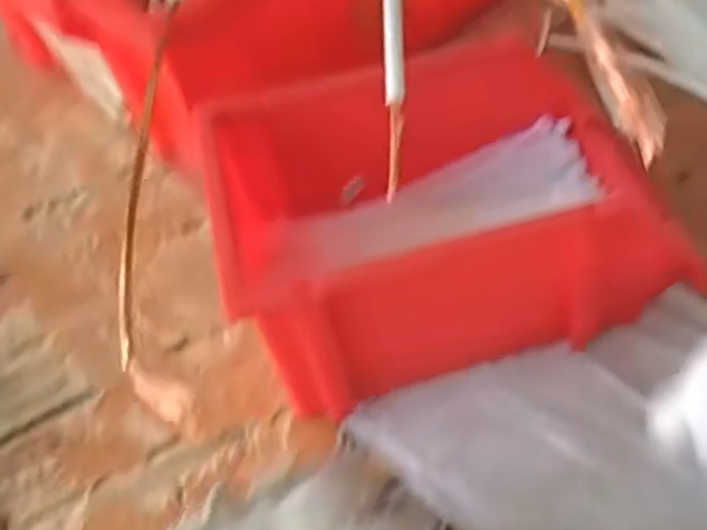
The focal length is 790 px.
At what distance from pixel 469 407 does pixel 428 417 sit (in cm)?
2.3

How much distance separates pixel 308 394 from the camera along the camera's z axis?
1.336ft

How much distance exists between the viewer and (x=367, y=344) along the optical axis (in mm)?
394

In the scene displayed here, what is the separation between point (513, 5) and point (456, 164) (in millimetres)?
233

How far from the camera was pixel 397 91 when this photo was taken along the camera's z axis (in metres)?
0.397

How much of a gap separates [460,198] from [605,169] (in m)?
0.097

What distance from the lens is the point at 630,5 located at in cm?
62.1

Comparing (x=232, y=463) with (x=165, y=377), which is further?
(x=165, y=377)

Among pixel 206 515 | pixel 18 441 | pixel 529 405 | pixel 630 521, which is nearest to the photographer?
pixel 206 515

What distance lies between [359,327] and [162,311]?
180 mm

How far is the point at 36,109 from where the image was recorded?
2.175ft

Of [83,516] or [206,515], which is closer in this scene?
[206,515]

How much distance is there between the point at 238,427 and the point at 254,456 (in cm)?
2.4

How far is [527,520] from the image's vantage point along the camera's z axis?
1.251 feet

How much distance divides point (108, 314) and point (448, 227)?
22.1 cm

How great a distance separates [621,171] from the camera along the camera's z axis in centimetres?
46.2

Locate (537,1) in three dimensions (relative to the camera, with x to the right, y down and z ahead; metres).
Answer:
(0.160, -0.228, 0.669)

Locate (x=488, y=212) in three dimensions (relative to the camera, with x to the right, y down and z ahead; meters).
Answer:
(0.089, -0.034, 0.508)

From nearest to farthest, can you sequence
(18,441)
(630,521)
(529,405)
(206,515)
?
(206,515) → (630,521) → (529,405) → (18,441)

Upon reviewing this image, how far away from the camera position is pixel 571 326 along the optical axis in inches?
16.50

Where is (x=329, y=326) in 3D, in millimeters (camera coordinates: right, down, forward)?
(-11, 29, 374)

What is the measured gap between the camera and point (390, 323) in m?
0.390

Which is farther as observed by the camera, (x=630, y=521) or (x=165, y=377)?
(x=165, y=377)
